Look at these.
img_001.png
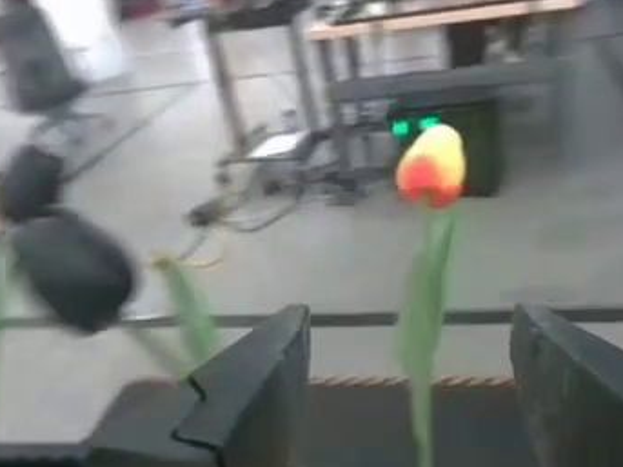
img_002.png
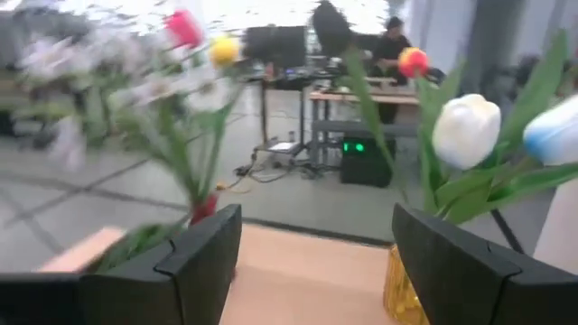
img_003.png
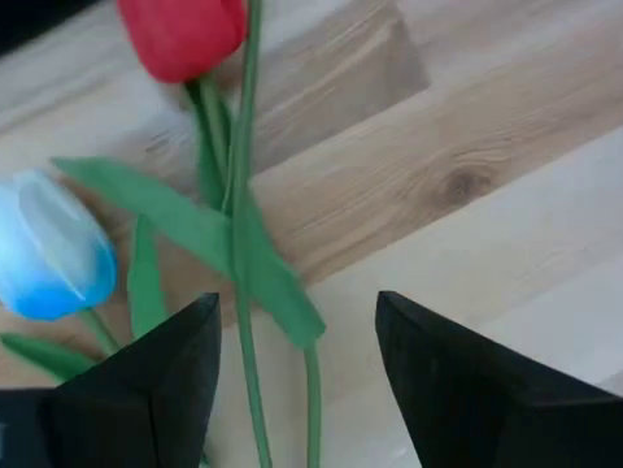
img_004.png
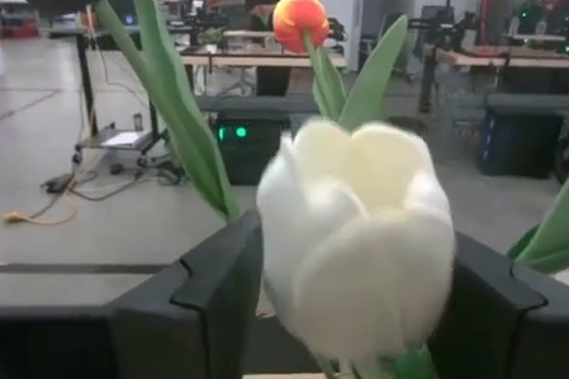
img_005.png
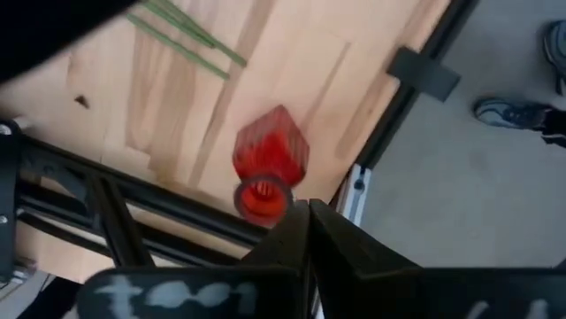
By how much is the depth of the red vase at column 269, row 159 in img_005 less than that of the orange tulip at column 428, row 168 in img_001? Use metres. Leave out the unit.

0.097

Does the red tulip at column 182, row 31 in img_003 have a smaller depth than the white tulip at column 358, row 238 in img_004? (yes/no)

No.

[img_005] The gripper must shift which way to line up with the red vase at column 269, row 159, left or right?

left

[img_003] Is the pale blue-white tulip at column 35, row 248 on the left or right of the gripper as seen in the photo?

left

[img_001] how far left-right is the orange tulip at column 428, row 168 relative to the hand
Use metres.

right: 0.025

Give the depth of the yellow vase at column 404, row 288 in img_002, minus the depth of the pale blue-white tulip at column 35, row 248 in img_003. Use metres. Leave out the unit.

0.187

